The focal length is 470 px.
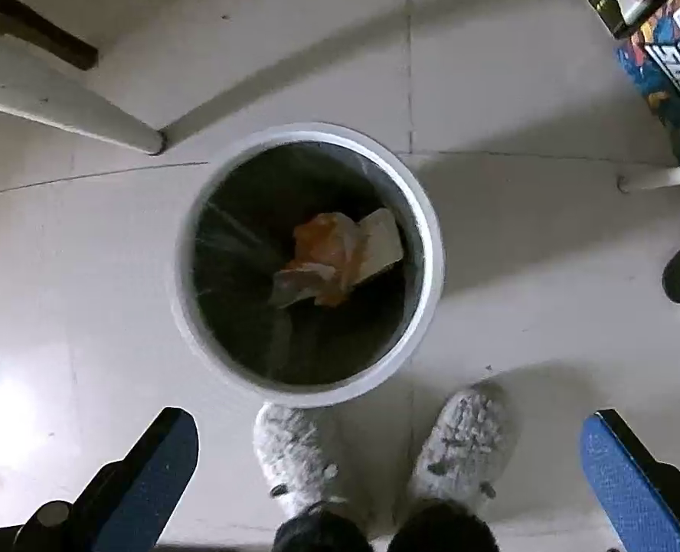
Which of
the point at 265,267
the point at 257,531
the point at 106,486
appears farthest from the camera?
the point at 257,531

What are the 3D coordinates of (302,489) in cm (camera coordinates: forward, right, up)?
(60.0, -5.7, -29.2)

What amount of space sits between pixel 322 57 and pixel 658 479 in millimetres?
729

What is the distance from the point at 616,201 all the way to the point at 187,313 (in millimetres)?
612

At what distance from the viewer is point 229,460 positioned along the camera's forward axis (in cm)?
72.0

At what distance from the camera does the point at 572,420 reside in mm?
638

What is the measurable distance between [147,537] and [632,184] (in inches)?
27.52

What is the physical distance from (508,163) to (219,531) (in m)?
0.777

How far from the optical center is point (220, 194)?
452 mm

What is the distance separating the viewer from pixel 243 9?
2.309 ft

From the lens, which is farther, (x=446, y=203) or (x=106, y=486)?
(x=446, y=203)

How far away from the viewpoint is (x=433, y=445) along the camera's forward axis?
1.990ft

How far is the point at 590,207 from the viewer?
62.9 cm

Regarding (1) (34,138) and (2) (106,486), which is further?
(1) (34,138)

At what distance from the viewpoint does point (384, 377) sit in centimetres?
40.3

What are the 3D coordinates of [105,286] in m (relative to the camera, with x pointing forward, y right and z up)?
(0.747, -0.409, -0.018)

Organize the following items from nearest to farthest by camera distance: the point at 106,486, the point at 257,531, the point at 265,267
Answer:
1. the point at 106,486
2. the point at 265,267
3. the point at 257,531

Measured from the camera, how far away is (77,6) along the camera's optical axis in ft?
2.491

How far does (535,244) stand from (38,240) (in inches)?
34.44

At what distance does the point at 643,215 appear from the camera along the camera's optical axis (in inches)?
24.20

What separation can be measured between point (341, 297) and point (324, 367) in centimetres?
12.1

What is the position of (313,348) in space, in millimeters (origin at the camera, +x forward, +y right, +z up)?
(507, -29, -79)
